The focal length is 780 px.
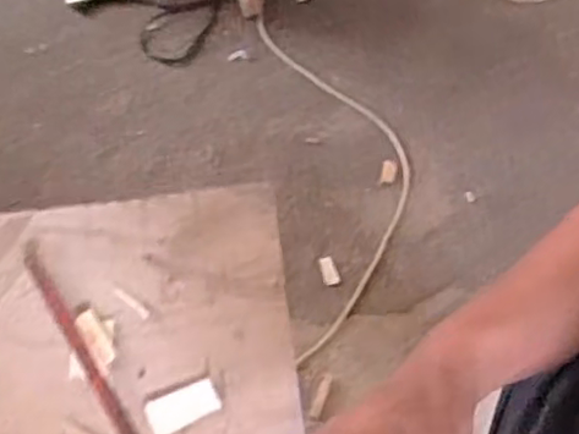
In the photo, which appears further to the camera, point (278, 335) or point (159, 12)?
point (159, 12)

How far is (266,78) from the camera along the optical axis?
170.3 cm

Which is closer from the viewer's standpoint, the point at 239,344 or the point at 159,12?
the point at 239,344

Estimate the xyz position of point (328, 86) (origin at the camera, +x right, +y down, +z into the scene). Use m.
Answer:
(0.084, -0.278, 1.685)

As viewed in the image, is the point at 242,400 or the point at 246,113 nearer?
the point at 242,400

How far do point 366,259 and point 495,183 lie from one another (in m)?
0.32

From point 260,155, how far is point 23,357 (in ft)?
3.28

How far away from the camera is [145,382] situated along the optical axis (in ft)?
2.18

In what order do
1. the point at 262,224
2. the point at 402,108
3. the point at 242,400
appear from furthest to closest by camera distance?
1. the point at 402,108
2. the point at 262,224
3. the point at 242,400

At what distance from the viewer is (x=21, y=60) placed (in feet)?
5.73

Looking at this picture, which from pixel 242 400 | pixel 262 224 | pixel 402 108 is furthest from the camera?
pixel 402 108

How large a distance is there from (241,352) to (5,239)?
25.2 centimetres

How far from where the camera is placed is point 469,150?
1.63 m

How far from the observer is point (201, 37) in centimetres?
174.1

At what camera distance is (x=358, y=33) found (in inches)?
68.48

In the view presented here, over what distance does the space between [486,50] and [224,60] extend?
22.62 inches

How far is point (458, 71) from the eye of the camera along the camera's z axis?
1.71 metres

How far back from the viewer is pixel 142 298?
27.71 inches

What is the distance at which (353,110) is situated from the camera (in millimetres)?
1662

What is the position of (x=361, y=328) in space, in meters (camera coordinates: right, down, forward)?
(0.133, 0.206, 1.422)

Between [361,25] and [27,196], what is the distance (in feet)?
2.66

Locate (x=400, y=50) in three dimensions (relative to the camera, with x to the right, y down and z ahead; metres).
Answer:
(0.242, -0.359, 1.717)

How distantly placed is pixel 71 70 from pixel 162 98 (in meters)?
0.23
